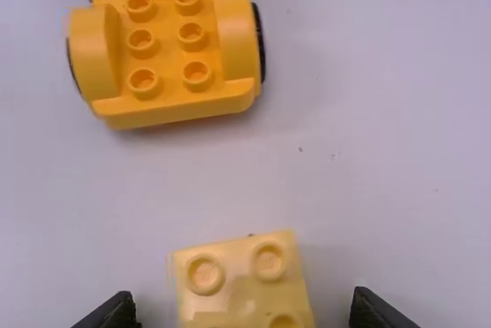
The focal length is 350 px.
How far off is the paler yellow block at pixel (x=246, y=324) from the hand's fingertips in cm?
1.8 centimeters.
